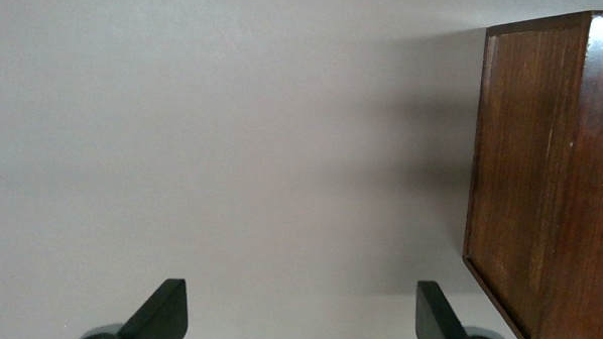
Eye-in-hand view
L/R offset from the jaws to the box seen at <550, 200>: Right 23 centimetres.
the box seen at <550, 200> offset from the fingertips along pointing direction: 22 centimetres.
